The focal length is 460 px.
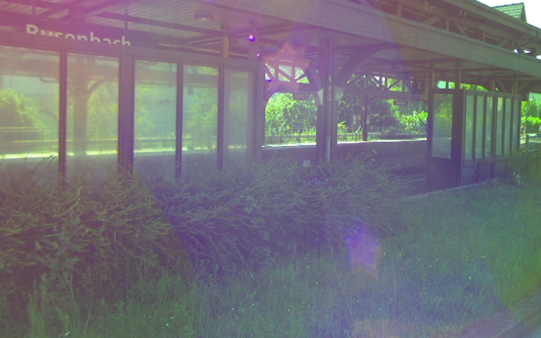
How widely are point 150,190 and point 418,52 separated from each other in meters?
7.48

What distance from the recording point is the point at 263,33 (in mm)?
7062

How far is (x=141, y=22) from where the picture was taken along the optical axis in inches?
264

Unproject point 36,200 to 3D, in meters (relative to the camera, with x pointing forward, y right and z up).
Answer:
(10.51, -5.15, -0.65)

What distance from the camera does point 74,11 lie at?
5.73 meters

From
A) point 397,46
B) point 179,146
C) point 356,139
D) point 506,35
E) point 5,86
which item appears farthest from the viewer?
point 356,139

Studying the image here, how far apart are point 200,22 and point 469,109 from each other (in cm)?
700

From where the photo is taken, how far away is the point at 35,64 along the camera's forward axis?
4291 mm

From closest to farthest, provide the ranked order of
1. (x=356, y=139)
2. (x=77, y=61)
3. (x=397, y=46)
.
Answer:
(x=77, y=61)
(x=397, y=46)
(x=356, y=139)

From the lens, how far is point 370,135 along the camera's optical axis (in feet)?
118

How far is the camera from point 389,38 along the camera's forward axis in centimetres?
714

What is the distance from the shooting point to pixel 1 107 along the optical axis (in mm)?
4172

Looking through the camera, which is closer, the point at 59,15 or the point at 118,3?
the point at 118,3

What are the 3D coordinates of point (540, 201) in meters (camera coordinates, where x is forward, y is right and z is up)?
(7.91, 4.68, -0.53)

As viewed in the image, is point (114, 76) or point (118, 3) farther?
point (118, 3)

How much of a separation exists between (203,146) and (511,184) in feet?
25.0

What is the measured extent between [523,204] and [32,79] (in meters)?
7.29

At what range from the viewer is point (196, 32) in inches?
294

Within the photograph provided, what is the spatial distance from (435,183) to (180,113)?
7.63 m

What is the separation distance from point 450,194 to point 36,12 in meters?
7.60

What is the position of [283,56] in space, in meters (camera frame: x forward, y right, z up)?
(10.07, 0.31, 2.40)

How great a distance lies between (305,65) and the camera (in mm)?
8735

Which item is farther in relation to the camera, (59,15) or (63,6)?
(59,15)
